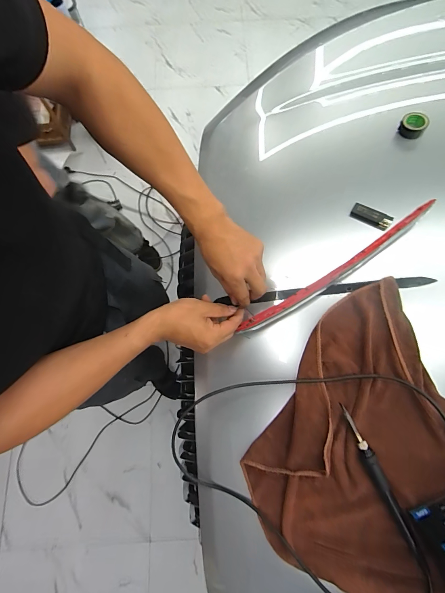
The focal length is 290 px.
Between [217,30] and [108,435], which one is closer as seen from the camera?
[108,435]

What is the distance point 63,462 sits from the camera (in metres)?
1.28

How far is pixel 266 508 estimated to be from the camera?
1.471 feet

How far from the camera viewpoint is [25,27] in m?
0.25

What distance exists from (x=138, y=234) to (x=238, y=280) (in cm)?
115.6

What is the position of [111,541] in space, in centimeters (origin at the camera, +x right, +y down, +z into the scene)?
(-46.2, 101.7, 122.0)

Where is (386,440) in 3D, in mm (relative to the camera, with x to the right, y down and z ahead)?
(241, 211, 431)

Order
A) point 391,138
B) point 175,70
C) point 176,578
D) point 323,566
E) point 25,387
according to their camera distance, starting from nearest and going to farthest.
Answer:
point 25,387
point 323,566
point 176,578
point 391,138
point 175,70

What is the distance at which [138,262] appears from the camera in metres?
0.74

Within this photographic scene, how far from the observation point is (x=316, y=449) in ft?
1.45

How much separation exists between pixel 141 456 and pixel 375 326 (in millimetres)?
1244

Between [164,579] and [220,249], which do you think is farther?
[164,579]

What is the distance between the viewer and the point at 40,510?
4.110 ft

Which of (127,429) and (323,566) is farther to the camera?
(127,429)

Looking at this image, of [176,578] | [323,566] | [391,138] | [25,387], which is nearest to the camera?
[25,387]

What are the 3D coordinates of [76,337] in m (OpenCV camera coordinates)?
(-0.215, 0.061, 0.434)

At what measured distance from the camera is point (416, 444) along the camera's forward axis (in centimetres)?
42.0

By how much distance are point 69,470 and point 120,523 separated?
0.31m

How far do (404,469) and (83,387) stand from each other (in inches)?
17.91

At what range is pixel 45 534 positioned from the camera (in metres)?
1.23

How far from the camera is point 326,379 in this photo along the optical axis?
1.522 feet

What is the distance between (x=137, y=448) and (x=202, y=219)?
1.26 meters

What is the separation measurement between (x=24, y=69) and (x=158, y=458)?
1414 millimetres
